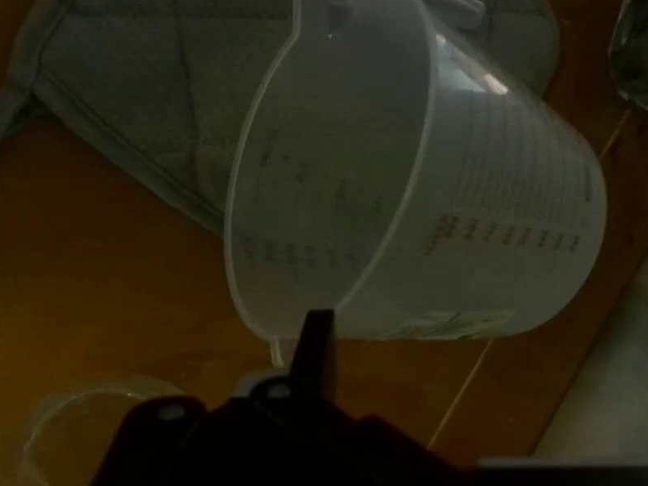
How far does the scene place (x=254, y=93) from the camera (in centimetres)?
27.3

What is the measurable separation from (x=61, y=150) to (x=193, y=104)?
0.055 meters

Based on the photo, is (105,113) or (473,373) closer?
(105,113)

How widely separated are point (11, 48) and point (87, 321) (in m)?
0.113

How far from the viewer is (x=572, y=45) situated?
1.134 feet

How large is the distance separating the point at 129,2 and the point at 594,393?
14.47 inches

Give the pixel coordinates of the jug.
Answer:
(506, 176)

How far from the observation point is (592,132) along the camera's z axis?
0.365 meters

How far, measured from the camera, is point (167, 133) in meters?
0.264

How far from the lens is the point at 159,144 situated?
263 millimetres

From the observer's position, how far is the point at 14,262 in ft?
0.845

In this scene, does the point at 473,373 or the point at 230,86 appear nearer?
the point at 230,86

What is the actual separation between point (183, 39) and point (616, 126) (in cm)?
27.2

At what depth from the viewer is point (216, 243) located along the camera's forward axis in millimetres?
287

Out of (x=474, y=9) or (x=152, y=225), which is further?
(x=474, y=9)

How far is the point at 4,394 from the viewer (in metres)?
0.266

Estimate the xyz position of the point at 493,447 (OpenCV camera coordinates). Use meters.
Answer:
(0.112, 0.135, 0.383)

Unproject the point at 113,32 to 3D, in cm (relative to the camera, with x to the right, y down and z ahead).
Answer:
(-8.2, -8.4, 25.0)
